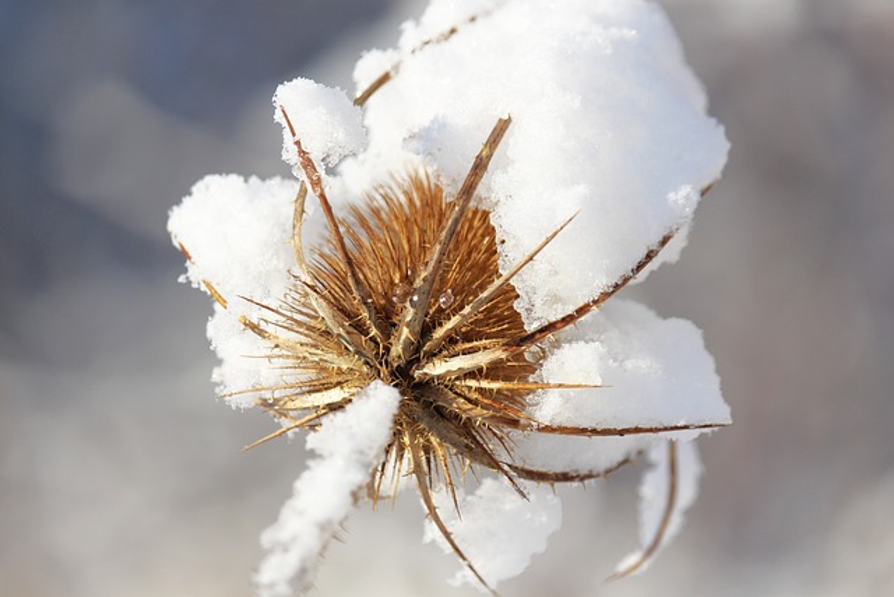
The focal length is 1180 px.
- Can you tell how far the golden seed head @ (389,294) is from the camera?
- 14.9 centimeters
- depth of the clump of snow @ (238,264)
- 16.0 centimeters
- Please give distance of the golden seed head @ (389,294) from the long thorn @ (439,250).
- 1.4 centimeters
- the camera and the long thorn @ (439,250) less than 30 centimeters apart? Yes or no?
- yes
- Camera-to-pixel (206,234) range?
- 16.3 centimeters
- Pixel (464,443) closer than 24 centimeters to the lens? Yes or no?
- yes
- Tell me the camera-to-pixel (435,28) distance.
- 16.7 centimeters
